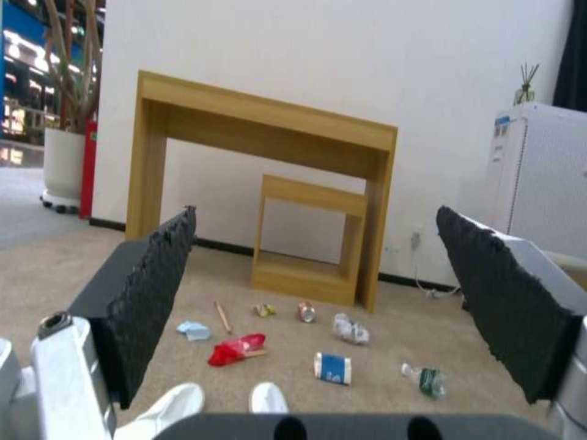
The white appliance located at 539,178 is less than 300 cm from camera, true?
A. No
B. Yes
B
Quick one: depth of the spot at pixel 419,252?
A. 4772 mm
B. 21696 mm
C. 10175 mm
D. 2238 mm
D
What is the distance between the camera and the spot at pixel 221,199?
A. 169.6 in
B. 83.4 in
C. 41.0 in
B
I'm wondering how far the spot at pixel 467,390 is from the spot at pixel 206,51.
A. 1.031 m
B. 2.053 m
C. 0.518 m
B
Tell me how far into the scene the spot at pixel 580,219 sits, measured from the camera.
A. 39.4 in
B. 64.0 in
B
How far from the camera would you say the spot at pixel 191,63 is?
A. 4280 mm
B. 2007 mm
B
